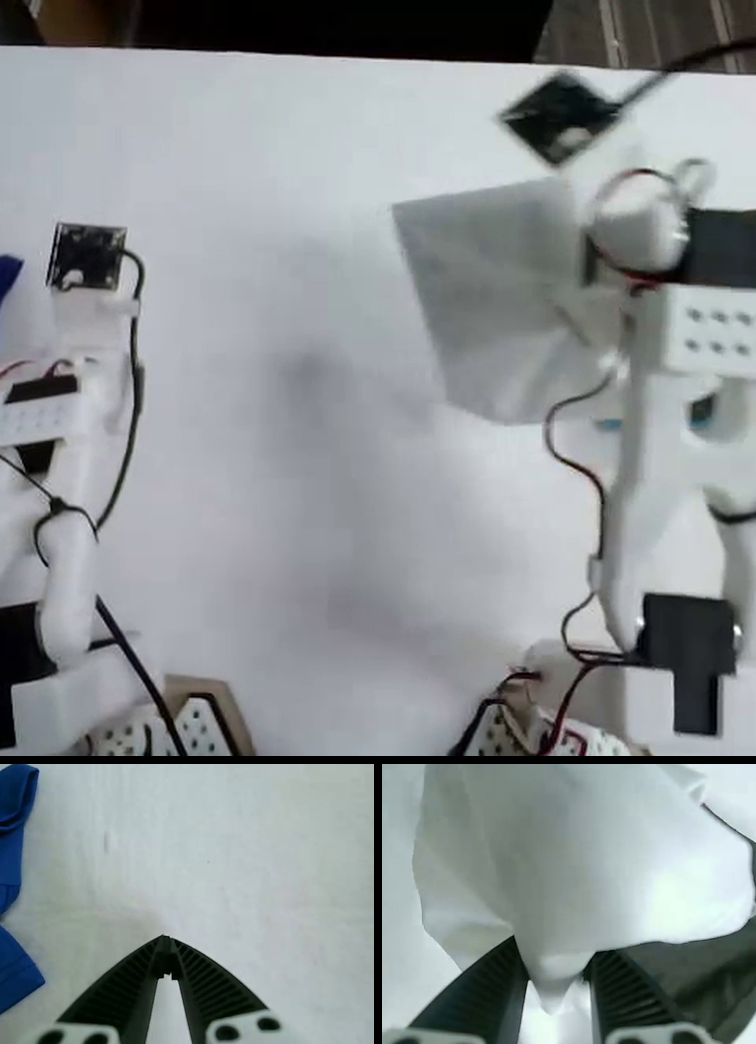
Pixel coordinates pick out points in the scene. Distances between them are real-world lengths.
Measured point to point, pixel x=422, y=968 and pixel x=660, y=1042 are 23.3 cm apart.
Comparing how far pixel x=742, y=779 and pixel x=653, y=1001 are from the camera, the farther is pixel x=742, y=779.
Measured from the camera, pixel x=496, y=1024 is 8.6 cm away.
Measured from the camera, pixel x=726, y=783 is 29.6 cm away.
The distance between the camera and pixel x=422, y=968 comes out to 26.6 cm.
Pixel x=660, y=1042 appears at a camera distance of 7.6 cm.
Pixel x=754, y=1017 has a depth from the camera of 34.8 cm.
